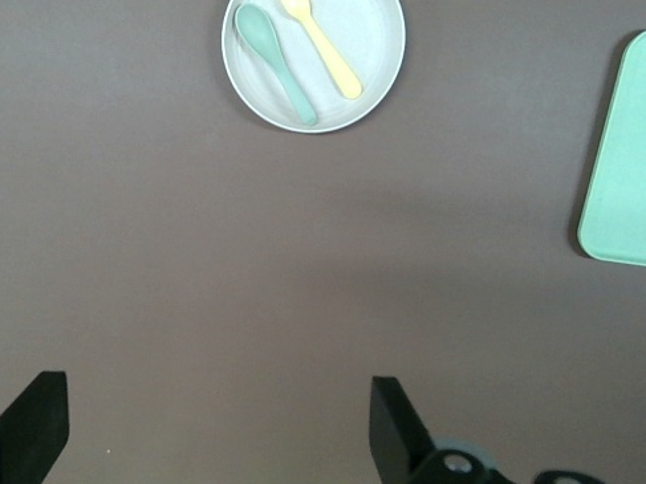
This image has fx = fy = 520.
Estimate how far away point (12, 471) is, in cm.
11.7
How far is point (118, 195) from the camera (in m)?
0.616
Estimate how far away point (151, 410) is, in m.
0.663
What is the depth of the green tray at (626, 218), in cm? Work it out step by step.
Physical span ≈ 24.1 cm
Edges: (625, 52), (625, 261)
Span in the image = 261 − 52 = 209 px
Distance from the camera = focal length × physical span ÷ span in the image = 520 × 24.1 ÷ 209 = 60.0 cm
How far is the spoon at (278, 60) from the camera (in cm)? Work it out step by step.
Physical span ≈ 13.8 cm
Edges: (241, 7), (313, 109)
Span in the image = √((313 − 241)² + (109 − 7)²) = 125 px
Distance from the camera = focal length × physical span ÷ span in the image = 520 × 13.8 ÷ 125 = 57.4 cm
